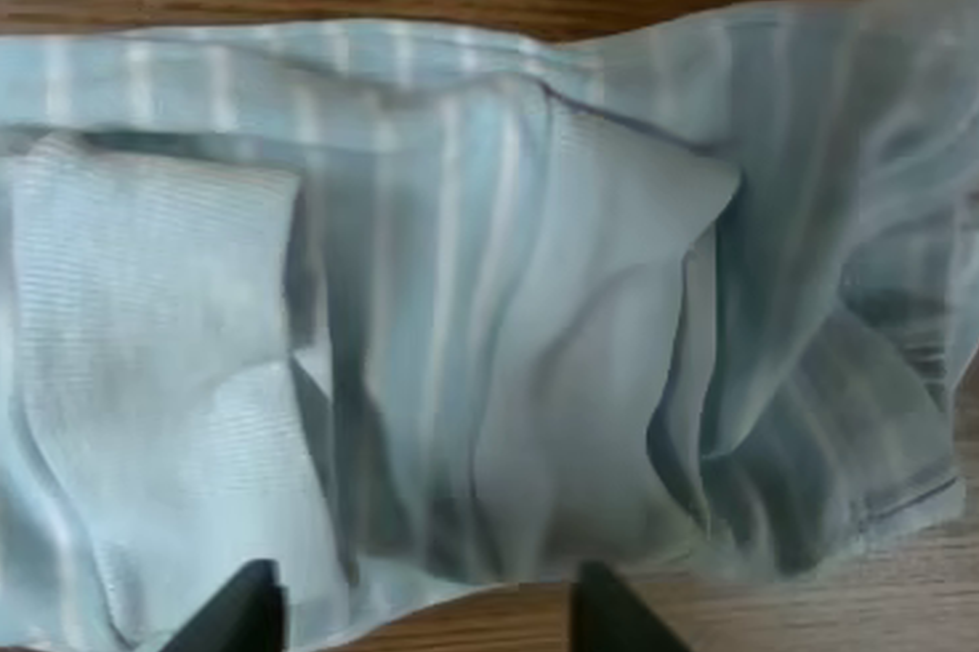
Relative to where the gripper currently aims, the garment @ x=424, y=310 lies 0.1 cm left and 1.2 cm up.
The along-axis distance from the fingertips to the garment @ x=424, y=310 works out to 4.7 cm.
